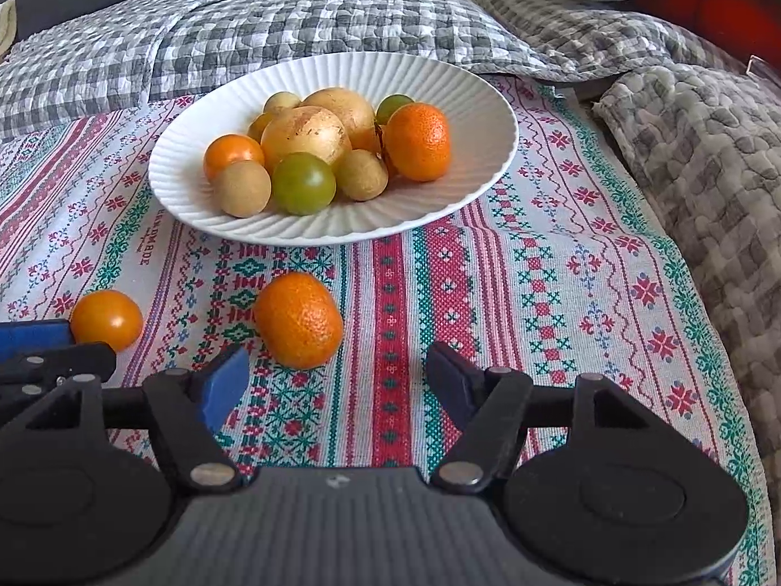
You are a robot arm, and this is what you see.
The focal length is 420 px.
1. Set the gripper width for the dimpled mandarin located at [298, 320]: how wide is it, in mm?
31
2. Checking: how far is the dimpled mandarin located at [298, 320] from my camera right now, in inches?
5.9
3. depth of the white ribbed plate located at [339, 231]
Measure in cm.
16.9
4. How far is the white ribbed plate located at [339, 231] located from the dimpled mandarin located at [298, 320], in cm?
4.0
